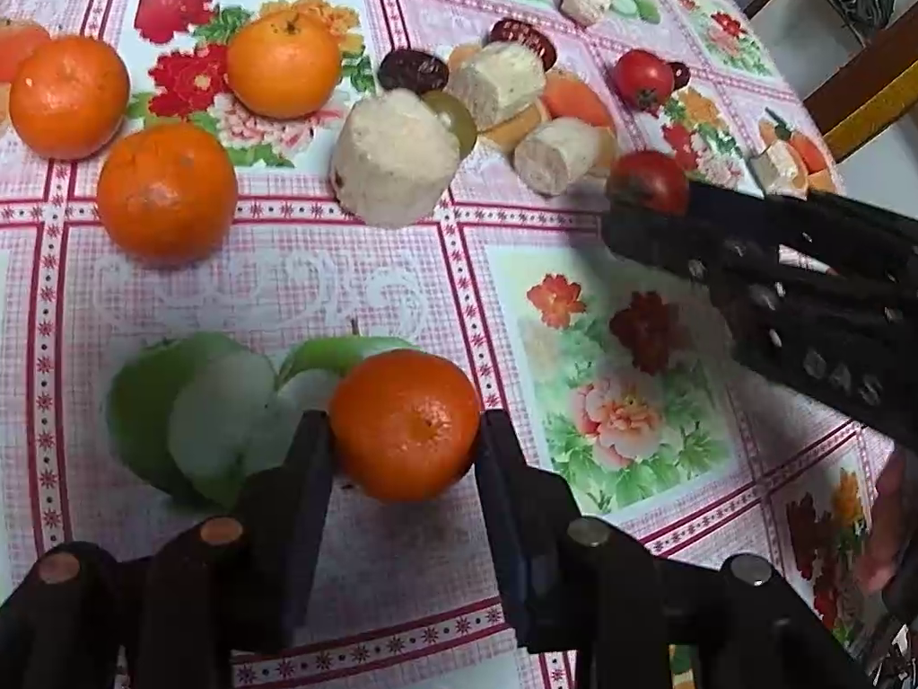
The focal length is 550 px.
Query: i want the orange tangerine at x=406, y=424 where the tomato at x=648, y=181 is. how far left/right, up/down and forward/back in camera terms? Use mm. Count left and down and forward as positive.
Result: -80, -61, 59
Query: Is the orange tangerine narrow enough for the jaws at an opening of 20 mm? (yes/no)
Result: no
